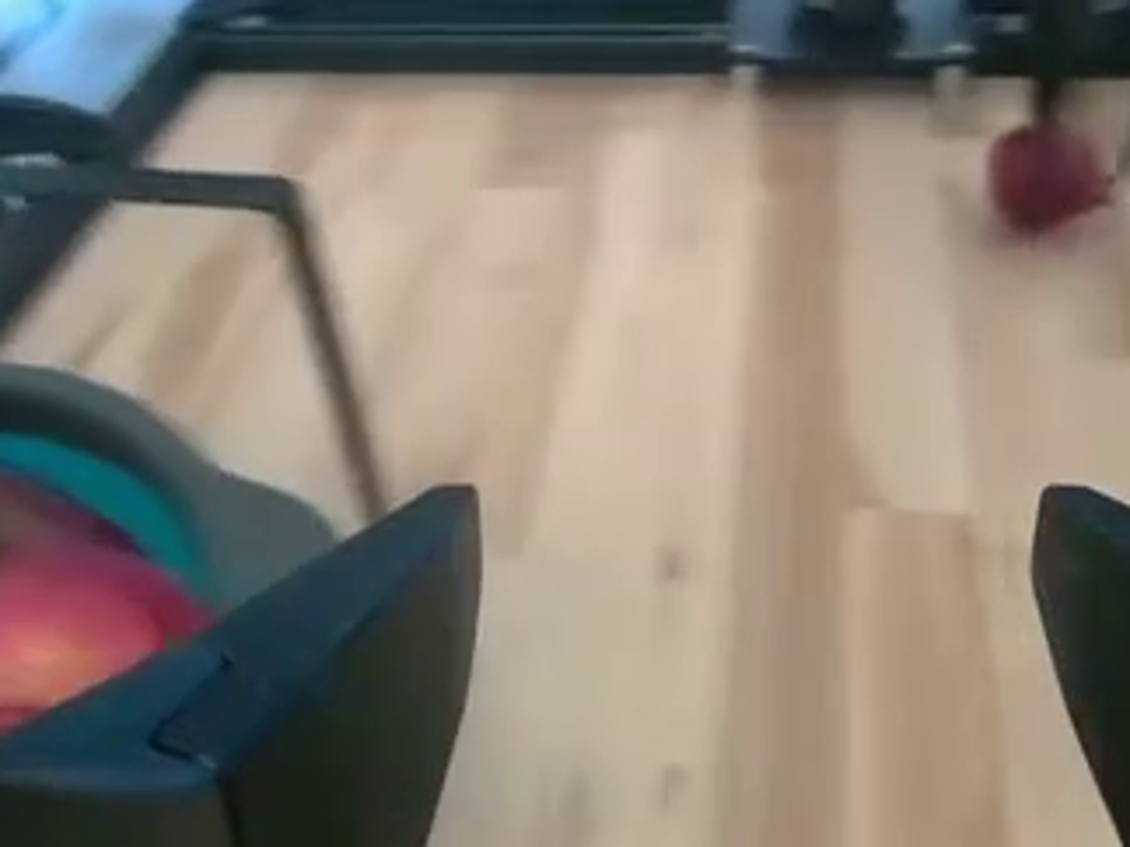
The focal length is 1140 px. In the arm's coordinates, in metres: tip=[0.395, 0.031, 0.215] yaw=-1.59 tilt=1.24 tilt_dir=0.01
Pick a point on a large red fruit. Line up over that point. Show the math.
Large red fruit: at (64, 610)
Going straight down, the gripper lands: below the image
Error right in the image ~ -0.110 m
Error up in the image ~ 0.036 m
Image right, in the arm's axes = (cos(yaw), sin(yaw)) = (cos(-1.59), sin(-1.59)) = (-0.019, -1.000)
Image up, in the arm's axes = (-sin(yaw), cos(yaw)) = (1.000, -0.019)
Move = error right * image right + error up * image up = -0.110 * (-0.019, -1.000) + 0.036 * (1.000, -0.019) = (0.038, 0.109) m
Target = tip + move = (0.395, 0.031) + (0.038, 0.109) = (0.433, 0.140) m
Length of the move = sqrt(0.038**2 + 0.109**2) = 0.115 m
Already lined up (within 0.02 m)? 0.115 >= 0.02, so no
